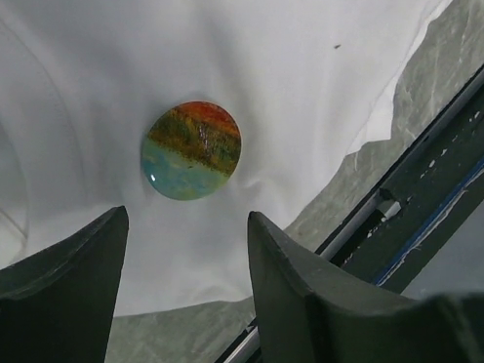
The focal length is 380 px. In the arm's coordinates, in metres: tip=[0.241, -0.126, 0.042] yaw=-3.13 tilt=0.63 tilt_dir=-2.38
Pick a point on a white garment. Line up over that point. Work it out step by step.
White garment: pixel (41, 49)
Going straight down, the gripper lands at: (168, 197)
Gap right in the picture ≈ -0.039 m
Gap up in the picture ≈ 0.062 m
Picture right, in the arm's axes = (cos(yaw), sin(yaw)) = (cos(-3.13), sin(-3.13)) = (-1.000, -0.012)
Picture up, in the arm's axes = (-sin(yaw), cos(yaw)) = (0.012, -1.000)
Move = gap right × picture right + gap up × picture up = -0.039 × (-1.000, -0.012) + 0.062 × (0.012, -1.000) = (0.040, -0.062) m
Target = tip + move = (0.241, -0.126) + (0.040, -0.062) = (0.281, -0.188) m
Distance to move = √(0.040² + (-0.062)²) = 0.074 m
Lined up before the move (within 0.02 m)? 0.074 ≥ 0.02, so no
